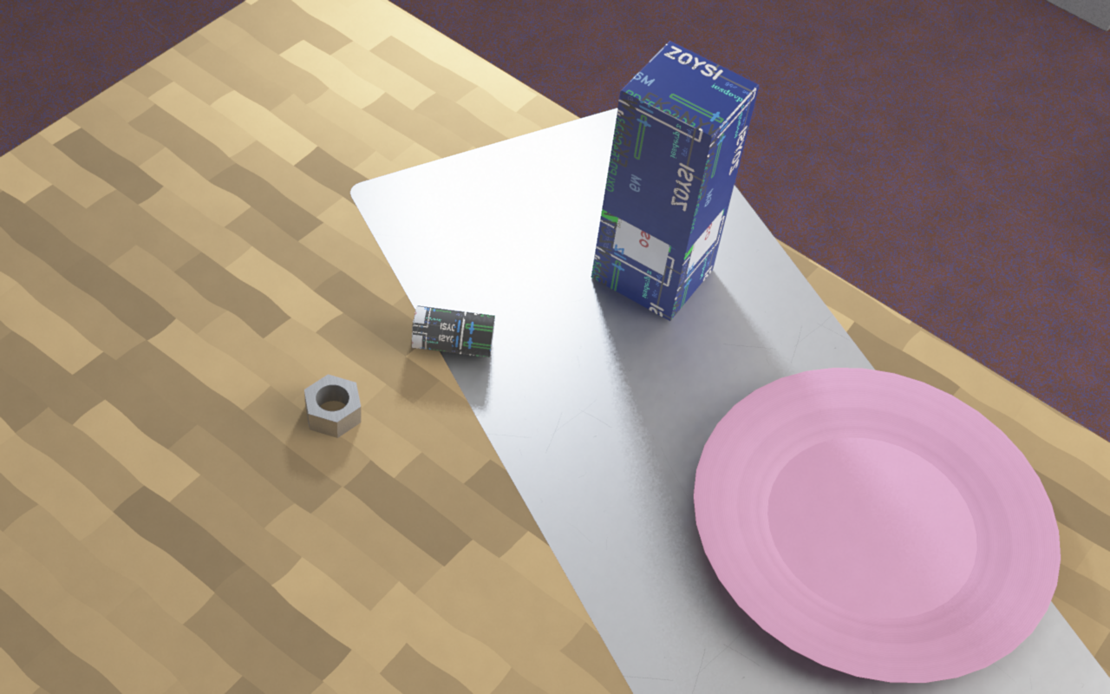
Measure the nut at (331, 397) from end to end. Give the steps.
Real span ≈ 4.8 cm
Endpoints: (327, 375), (338, 436)
Apparent span = √((338 - 327)² + (436 - 375)²) = 62 px
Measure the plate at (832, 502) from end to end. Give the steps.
Real span ≈ 26.6 cm
Endpoints: (707, 440), (1047, 610)
Apparent span = √((1047 - 707)² + (610 - 440)²) = 380 px
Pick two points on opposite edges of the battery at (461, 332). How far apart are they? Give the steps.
Real span ≈ 6.2 cm
Endpoints: (412, 326), (493, 336)
Apparent span = √((493 - 412)² + (336 - 326)²) = 82 px
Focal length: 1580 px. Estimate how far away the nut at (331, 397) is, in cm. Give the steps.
Distance from the camera = focal length × real span / apparent span = 1580 × 4.8 / 62 = 122.3 cm
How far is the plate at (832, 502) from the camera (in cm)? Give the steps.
Distance from the camera = focal length × real span / apparent span = 1580 × 26.6 / 380 = 110.6 cm
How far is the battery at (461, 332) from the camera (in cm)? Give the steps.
Distance from the camera = focal length × real span / apparent span = 1580 × 6.2 / 82 = 119.5 cm
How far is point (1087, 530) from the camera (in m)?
1.169
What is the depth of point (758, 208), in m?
2.578
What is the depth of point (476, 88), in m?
1.409
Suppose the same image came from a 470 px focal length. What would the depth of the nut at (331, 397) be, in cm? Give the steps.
Distance from the camera = focal length × real span / apparent span = 470 × 4.8 / 62 = 36.4 cm
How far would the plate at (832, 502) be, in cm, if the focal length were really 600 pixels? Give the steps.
Distance from the camera = focal length × real span / apparent span = 600 × 26.6 / 380 = 42.0 cm
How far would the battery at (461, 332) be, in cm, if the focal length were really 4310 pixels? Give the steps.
Distance from the camera = focal length × real span / apparent span = 4310 × 6.2 / 82 = 325.9 cm
